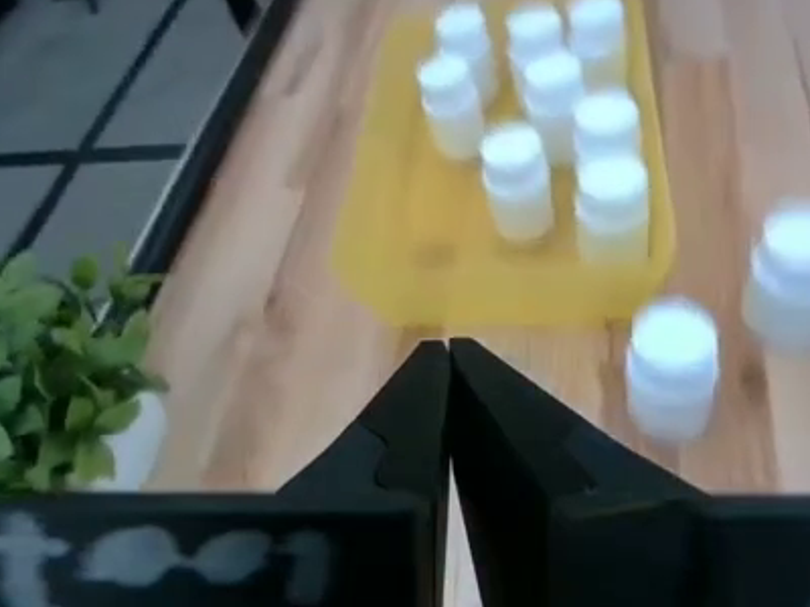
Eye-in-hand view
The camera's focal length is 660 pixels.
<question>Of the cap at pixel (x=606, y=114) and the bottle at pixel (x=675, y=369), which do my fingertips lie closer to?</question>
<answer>bottle</answer>
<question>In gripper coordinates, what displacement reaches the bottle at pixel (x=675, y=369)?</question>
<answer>0.109 m to the right, then 0.085 m down, then 0.148 m forward</answer>
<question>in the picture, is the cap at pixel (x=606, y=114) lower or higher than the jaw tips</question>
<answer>higher</answer>
